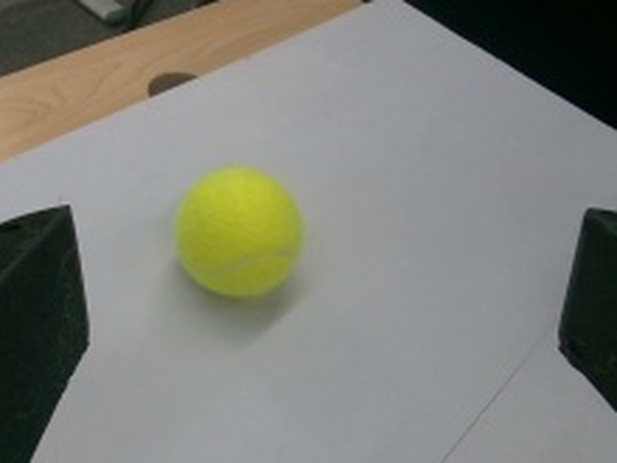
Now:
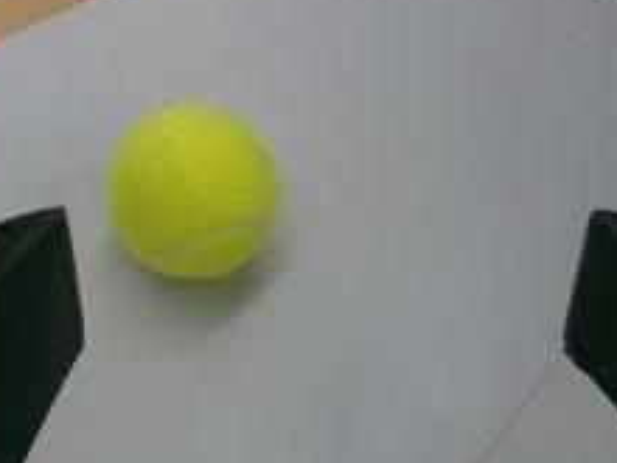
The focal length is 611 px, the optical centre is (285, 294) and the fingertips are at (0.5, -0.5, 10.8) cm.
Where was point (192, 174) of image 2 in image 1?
[244, 213]
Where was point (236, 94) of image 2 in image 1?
[265, 168]
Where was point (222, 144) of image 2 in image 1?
[266, 193]
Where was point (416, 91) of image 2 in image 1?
[409, 168]
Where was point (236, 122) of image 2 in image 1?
[275, 180]
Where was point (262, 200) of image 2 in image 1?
[292, 235]
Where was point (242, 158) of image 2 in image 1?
[279, 203]
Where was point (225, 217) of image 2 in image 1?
[266, 245]
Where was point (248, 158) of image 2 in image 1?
[283, 204]
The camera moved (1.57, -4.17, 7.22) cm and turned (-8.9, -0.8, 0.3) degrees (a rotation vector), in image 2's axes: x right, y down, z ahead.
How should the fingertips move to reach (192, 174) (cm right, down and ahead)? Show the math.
Match in image 1: (244, 213)
Lens distortion: small
With the camera's turn undone = (244, 213) rotated by (8.9, 0.8, -0.3) degrees = (251, 114)
Parallax in y = 114 − 174 = -60 px
Pixels from centre = 114 − 294 = -180 px
Depth = (focal length × move down − pixels from centre × move ahead) / parallax = (611 × (-4.17) − (-180) × 7.22) / (-60) = (-2547.87 − (-1299.6)) / (-60) = -1248.27 / (-60) = 20.8 cm
Right of the camera = (x − centre x) × depth / focal length = (192 − 285) × 20.8 / 611 = -3.2 cm
Down from the camera = (y − centre y) × depth / focal length = (174 − 294) × 20.8 / 611 = -4.1 cm
From the fingertips = (right, down, depth) − fingertips = (-3.2, -4.1, 20.8) − (0.5, -0.5, 10.8) = (-3.7, -3.6, 10.0) cm
Is that point where the fingertips would close? no
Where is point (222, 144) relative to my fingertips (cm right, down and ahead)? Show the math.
Match in image 1: (266, 193)
Lens distortion: small
With the camera's turn undone = (266, 193) rotated by (8.9, 0.8, -0.3) degrees = (273, 92)
Parallax in y = 92 − 144 = -52 px
Pixels from centre = 92 − 294 = -202 px
Depth = (focal length × move down − pixels from centre × move ahead) / parallax = (611 × (-4.17) − (-202) × 7.22) / (-52) = (-2547.87 − (-1458.44)) / (-52) = -1089.43 / (-52) = 21.0 cm
Right of the camera = (x − centre x) × depth / focal length = (222 − 285) × 21.0 / 611 = -2.2 cm
Down from the camera = (y − centre y) × depth / focal length = (144 − 294) × 21.0 / 611 = -5.2 cm
From the fingertips = (right, down, depth) − fingertips = (-2.2, -5.2, 21.0) − (0.5, -0.5, 10.8) = (-2.7, -4.7, 10.2) cm
Is that point where the fingertips would close? no
